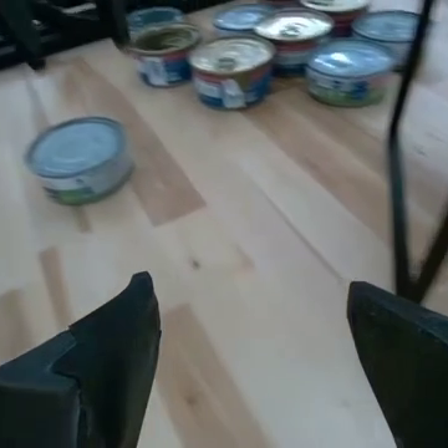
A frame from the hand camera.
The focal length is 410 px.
1. With pixel x growing to the right, is the gripper's x-coordinate larger or smaller than the ringed lid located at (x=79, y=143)'s in the camera image?
1: smaller
2: larger
2
2. To centre the tin located at (x=349, y=67) in a zoomed-in view, which direction should the image itself be dragged, left or right?
1: right
2: left
2
3. Which vertical rule-of-thirds line is the ringed lid farther from: left or right?
1: left
2: right
2
4. In a per-half count of items, which half's total, left or right, does the tin located at (x=349, y=67) not add to?
1: left
2: right
1
